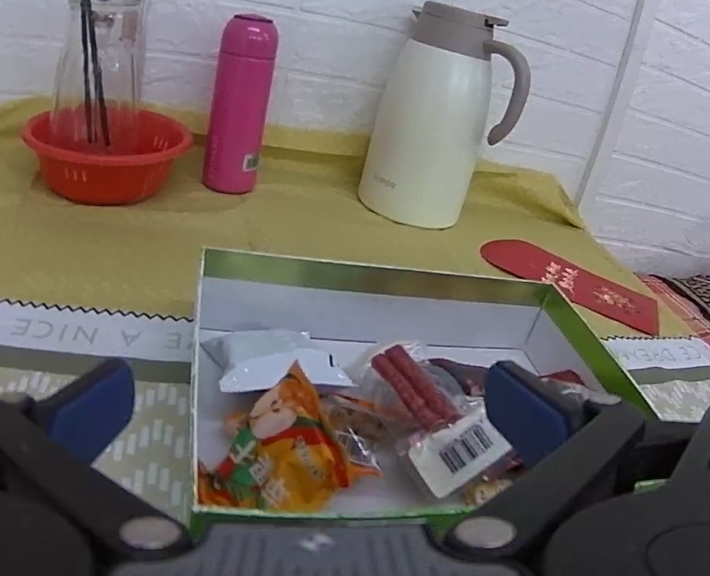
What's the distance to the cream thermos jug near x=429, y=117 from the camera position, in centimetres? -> 60.3 cm or so.
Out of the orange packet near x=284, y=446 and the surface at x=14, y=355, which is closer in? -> The orange packet near x=284, y=446, I think.
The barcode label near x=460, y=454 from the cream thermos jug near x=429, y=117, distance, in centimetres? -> ~42.2 cm
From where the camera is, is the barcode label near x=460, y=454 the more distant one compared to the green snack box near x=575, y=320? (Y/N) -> N
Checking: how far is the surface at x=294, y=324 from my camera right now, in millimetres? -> 410 mm or so.
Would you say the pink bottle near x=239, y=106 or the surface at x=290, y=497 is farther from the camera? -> The pink bottle near x=239, y=106 is farther.
